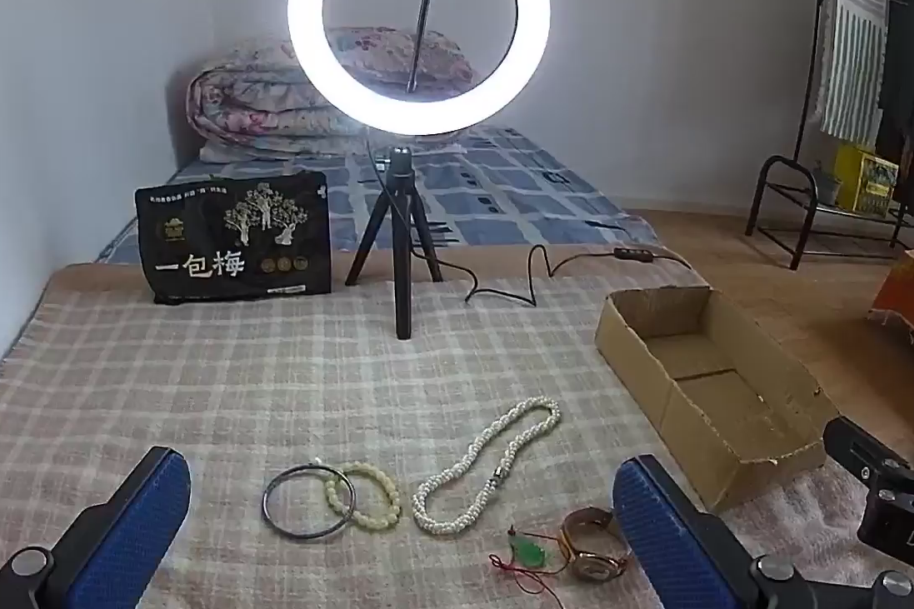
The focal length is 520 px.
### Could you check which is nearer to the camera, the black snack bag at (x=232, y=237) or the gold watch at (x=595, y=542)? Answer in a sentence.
Between the gold watch at (x=595, y=542) and the black snack bag at (x=232, y=237), the nearer to the camera turns out to be the gold watch.

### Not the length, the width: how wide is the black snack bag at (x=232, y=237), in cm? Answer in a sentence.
The span of the black snack bag at (x=232, y=237) from edge to edge is 14.7 cm.

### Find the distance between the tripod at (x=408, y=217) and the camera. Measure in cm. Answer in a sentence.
The depth of the tripod at (x=408, y=217) is 55.9 cm.

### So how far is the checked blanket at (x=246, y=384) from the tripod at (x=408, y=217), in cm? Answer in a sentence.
The segment joining the checked blanket at (x=246, y=384) and the tripod at (x=408, y=217) has a length of 24.7 cm.

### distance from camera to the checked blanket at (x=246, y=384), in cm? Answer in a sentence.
The checked blanket at (x=246, y=384) sits 47.9 cm from the camera.

